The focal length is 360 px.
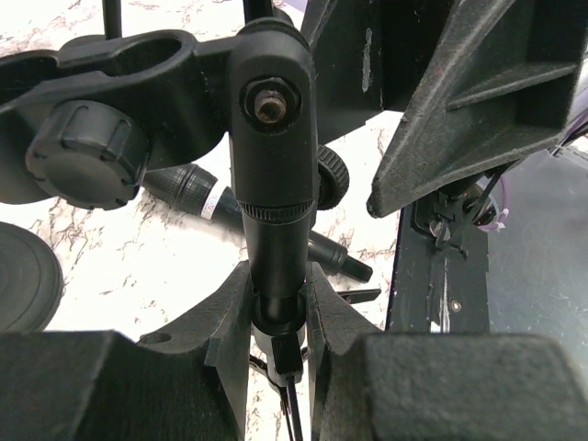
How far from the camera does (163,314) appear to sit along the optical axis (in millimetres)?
288

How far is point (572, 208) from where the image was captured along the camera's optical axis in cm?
60.9

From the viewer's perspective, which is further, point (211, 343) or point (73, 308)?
point (73, 308)

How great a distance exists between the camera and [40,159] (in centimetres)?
6.6

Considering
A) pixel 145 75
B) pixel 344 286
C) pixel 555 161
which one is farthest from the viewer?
pixel 555 161

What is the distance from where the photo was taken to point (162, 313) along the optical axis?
0.944 ft

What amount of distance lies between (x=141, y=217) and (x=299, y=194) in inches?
11.02

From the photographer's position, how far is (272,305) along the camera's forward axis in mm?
123

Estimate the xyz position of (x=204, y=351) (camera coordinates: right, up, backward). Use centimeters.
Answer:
(-1.8, -2.4, -6.8)

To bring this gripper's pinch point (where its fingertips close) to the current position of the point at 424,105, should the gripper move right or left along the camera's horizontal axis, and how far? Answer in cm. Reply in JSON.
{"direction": "right", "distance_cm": 4.1}

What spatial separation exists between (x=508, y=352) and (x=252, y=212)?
0.209ft

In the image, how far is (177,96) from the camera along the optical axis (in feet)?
0.22

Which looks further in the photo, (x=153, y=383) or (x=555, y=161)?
(x=555, y=161)

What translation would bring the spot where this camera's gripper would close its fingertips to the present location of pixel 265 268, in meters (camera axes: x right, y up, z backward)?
(-0.003, 0.006, 0.041)

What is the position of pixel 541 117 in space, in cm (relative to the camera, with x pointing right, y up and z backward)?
(8.5, 3.7, -12.3)

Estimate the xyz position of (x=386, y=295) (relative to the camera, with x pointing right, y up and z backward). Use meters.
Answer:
(0.094, -0.074, -0.378)

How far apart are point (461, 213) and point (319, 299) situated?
435 mm

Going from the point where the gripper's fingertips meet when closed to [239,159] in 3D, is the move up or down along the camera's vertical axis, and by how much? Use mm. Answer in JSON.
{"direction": "up", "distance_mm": 33}

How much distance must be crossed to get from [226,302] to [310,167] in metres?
0.04

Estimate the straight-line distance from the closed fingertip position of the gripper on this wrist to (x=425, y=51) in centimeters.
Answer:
11.1

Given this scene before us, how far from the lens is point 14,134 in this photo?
0.07 metres

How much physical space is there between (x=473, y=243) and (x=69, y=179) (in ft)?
1.59

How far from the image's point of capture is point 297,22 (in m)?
0.61

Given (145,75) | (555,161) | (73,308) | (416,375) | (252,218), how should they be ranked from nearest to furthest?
(416,375)
(145,75)
(252,218)
(73,308)
(555,161)

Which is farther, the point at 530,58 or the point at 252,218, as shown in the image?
the point at 530,58

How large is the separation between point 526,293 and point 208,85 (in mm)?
507

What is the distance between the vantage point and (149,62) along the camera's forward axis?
74 millimetres
